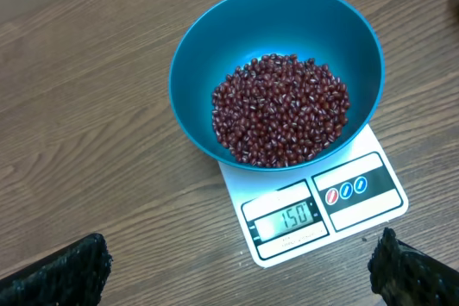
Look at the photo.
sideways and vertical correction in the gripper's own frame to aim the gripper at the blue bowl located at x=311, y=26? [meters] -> Right: 0.061 meters; up: 0.063 meters.
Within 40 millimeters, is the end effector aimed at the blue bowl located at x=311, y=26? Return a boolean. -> False
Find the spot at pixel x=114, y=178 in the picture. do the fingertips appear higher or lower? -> Lower.
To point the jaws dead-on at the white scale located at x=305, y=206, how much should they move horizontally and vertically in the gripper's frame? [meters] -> Right: 0.057 meters; down: 0.090 meters.
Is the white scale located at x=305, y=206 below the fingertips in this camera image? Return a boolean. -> False.
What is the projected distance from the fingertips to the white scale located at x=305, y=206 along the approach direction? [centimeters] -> 14.4 centimeters.
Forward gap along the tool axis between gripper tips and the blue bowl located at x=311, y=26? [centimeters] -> 21.8 centimeters.
